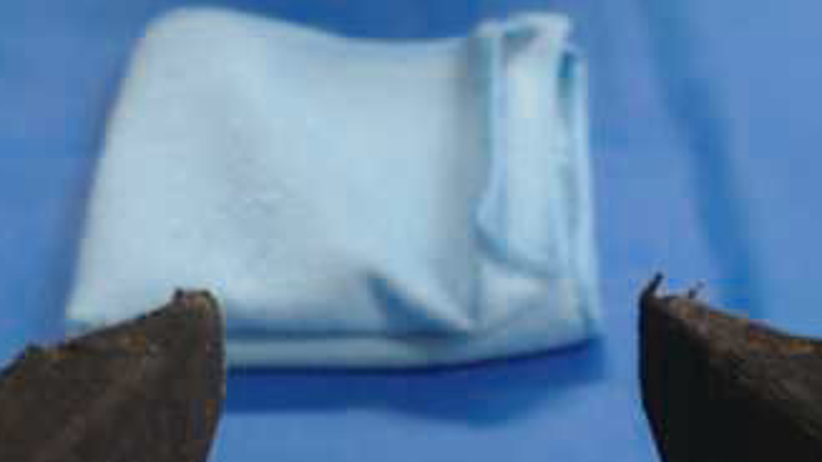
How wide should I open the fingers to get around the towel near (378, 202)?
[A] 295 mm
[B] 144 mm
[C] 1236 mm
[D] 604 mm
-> B
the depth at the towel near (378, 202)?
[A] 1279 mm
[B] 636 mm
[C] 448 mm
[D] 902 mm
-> C
